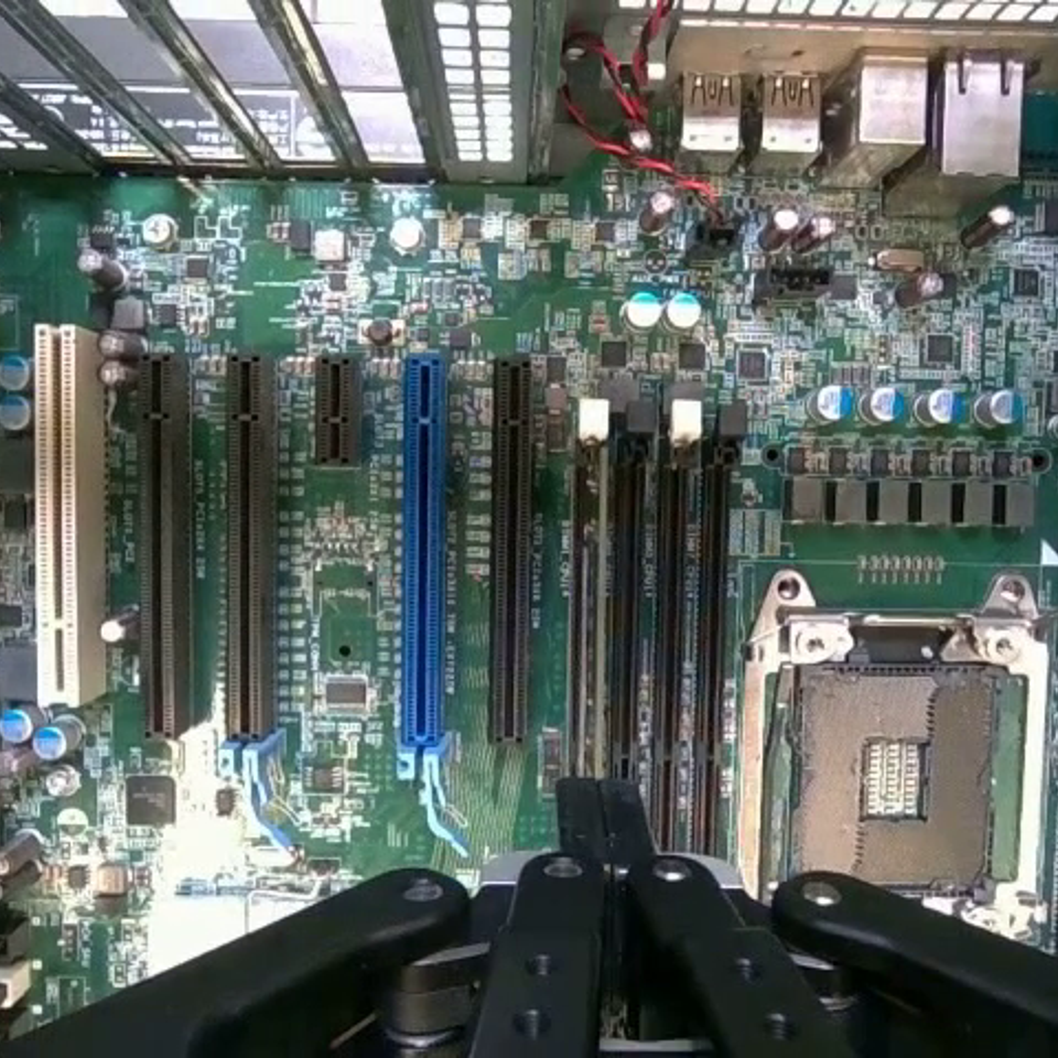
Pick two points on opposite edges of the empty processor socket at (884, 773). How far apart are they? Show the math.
Physical span ≈ 4.9 cm
Edge pixels: (799, 765), (992, 783)
Span in pixels = √((992 − 799)² + (783 − 765)²) = 194 px
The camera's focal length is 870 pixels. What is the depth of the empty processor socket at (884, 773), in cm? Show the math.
Distance from the camera = focal length × physical span ÷ span in pixels = 870 × 4.9 ÷ 194 = 22.0 cm
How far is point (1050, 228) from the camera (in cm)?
20.8
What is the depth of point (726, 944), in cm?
8.9
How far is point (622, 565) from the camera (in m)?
0.209
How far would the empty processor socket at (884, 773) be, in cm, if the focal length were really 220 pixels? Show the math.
Distance from the camera = focal length × physical span ÷ span in pixels = 220 × 4.9 ÷ 194 = 5.6 cm
